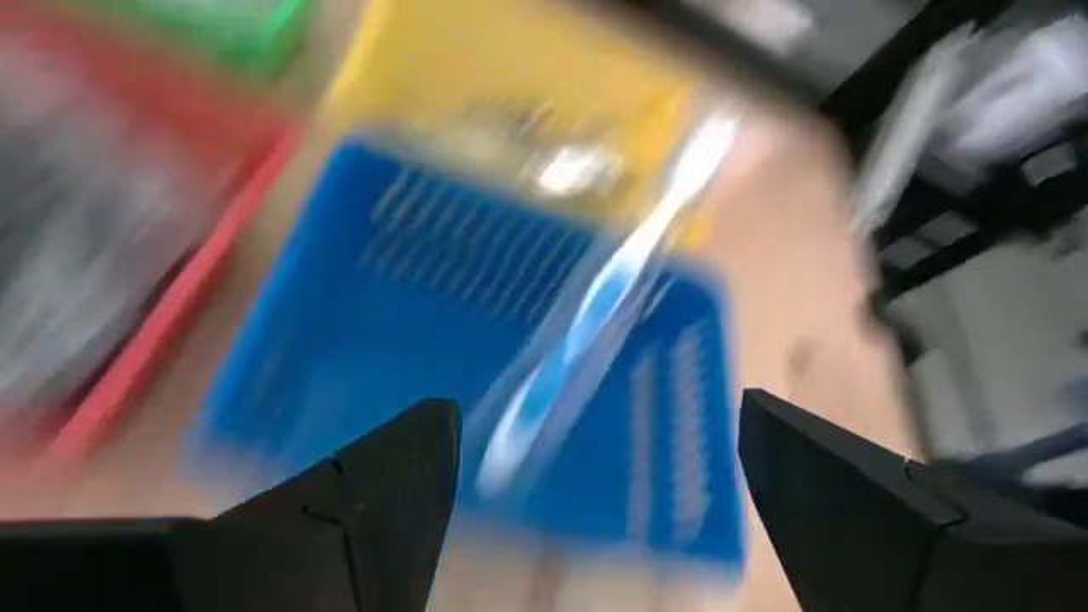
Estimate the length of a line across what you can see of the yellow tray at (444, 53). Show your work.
Actual size ≈ 15.2 cm
Edges: (357, 34), (672, 143)
Apparent size = sqrt((672 - 357)^2 + (143 - 34)^2) = 333 px
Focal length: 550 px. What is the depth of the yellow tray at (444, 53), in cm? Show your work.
Depth = focal length * actual size / apparent size = 550 * 15.2 / 333 = 25.1 cm
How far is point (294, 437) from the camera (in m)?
0.178
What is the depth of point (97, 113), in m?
0.165
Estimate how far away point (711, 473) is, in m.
0.177
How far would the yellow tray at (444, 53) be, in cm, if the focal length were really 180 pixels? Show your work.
Depth = focal length * actual size / apparent size = 180 * 15.2 / 333 = 8.2 cm
